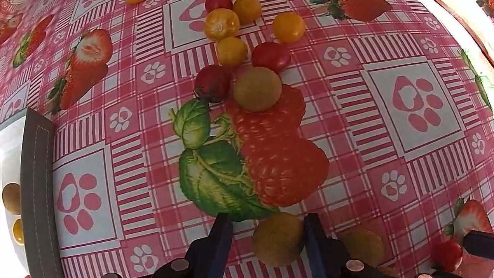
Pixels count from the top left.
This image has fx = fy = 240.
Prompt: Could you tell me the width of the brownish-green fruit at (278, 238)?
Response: 2.5 centimeters

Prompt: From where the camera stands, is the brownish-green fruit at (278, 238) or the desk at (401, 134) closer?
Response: the brownish-green fruit

